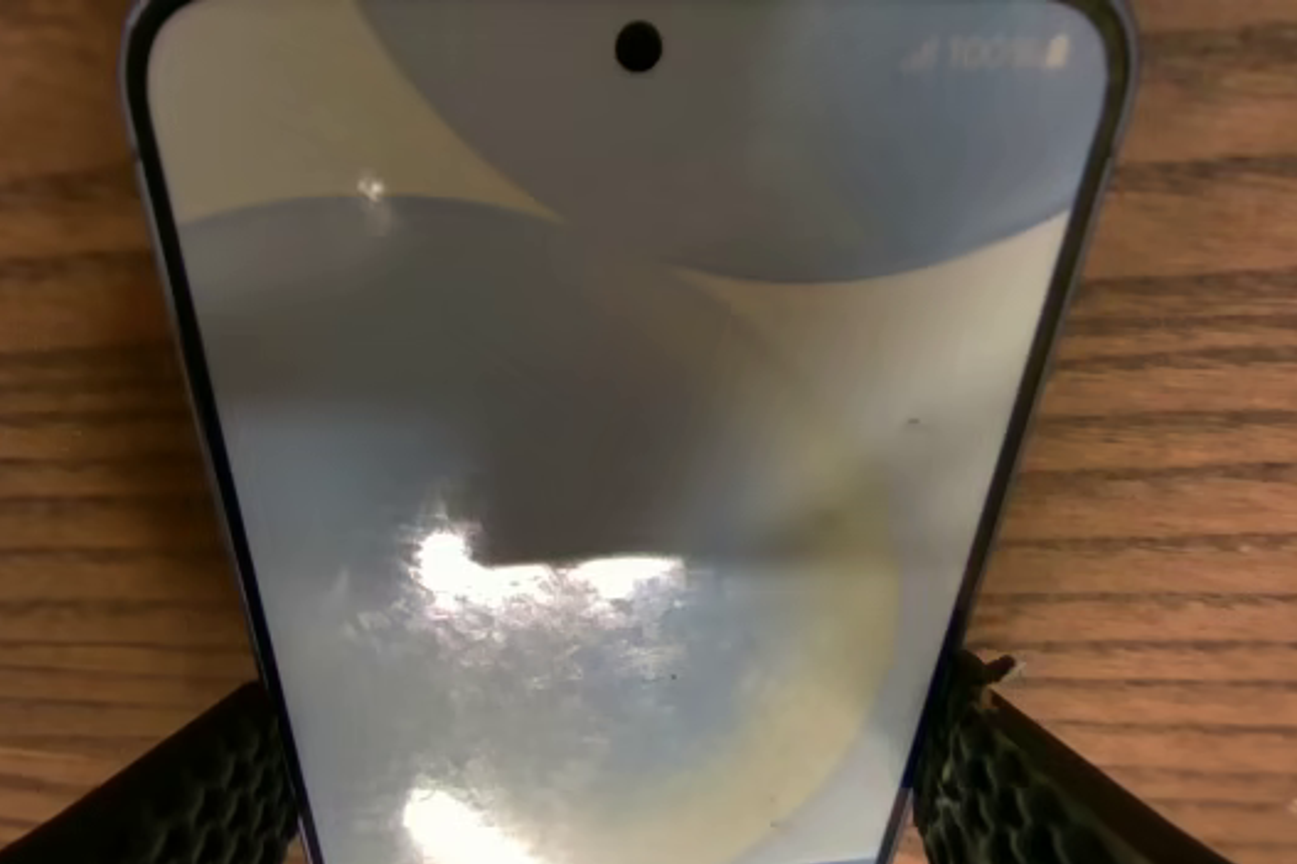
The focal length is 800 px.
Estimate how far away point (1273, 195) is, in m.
0.07
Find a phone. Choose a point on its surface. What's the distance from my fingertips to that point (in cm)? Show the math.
Where the fingertips would meet: at (567, 728), depth ≈ 9.5 cm
Phone: at (618, 262), depth ≈ 6.8 cm
Ahead = object depth − fingertip depth = 6.8 − 9.5 = -2.7 cm
Right of the fingertips ≈ 0.5 cm
Down from the fingertips ≈ -4.9 cm
Straight-line distance = √(ahead² + right² + down²) = √((-2.7)² + 0.5² + (-4.9)²) = 5.6 cm
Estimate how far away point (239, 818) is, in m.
0.08
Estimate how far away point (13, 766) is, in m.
0.12
